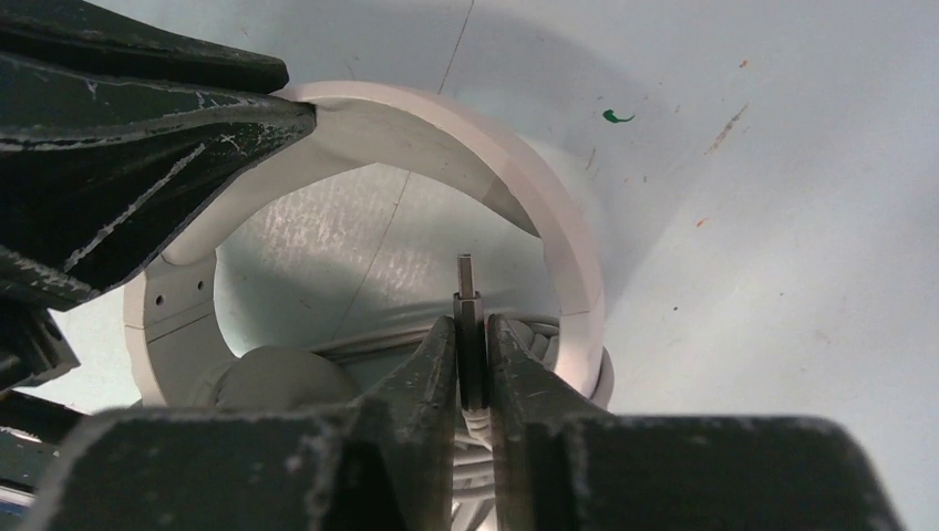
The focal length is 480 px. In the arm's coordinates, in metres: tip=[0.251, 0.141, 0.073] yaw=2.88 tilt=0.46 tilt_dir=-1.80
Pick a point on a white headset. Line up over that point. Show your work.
White headset: pixel (392, 126)
Spot straight below the gripper: (475, 242)
Gap right in the image ≈ -0.024 m
Gap up in the image ≈ 0.057 m
Image right, in the arm's axes = (cos(yaw), sin(yaw)) = (cos(2.88), sin(2.88)) = (-0.966, 0.259)
Image up, in the arm's axes = (-sin(yaw), cos(yaw)) = (-0.259, -0.966)
Move = gap right * image right + gap up * image up = -0.024 * (-0.966, 0.259) + 0.057 * (-0.259, -0.966) = (0.008, -0.061) m
New position = tip + move = (0.251, 0.141) + (0.008, -0.061) = (0.259, 0.080) m
Distance to move = sqrt(0.008^2 + (-0.061)^2) = 0.062 m
Lined up before the move (within 0.02 m)? 0.062 >= 0.02, so no
